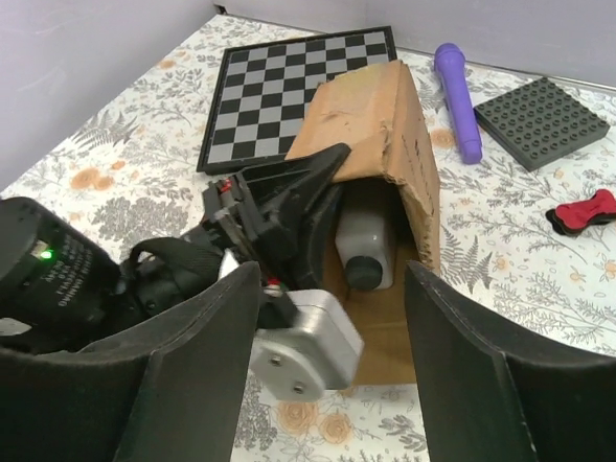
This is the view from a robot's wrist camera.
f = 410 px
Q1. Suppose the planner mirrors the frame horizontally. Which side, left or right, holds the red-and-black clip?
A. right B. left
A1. B

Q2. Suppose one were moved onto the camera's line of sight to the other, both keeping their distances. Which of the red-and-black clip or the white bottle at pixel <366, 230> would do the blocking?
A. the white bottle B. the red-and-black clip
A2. A

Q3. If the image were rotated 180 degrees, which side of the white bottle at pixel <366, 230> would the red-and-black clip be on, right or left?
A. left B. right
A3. A

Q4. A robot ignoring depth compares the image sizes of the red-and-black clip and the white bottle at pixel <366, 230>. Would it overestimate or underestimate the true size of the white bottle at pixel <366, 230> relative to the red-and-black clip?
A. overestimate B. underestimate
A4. A

